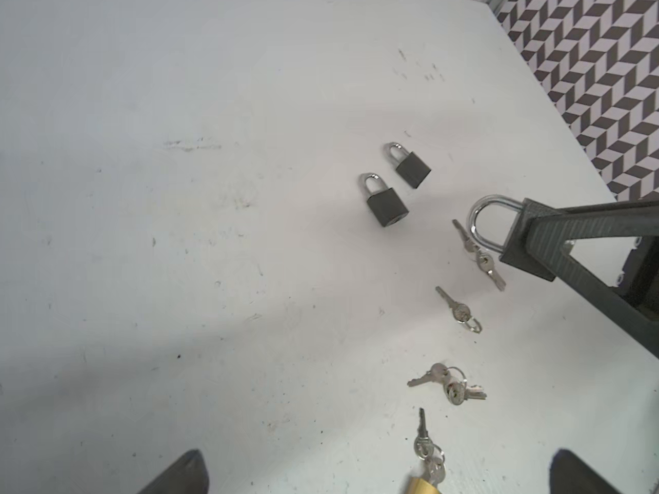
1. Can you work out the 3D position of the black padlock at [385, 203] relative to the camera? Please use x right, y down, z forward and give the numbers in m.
(0.014, -0.061, 0.322)
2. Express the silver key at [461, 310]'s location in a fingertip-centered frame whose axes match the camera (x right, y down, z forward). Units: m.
(0.082, -0.020, 0.222)
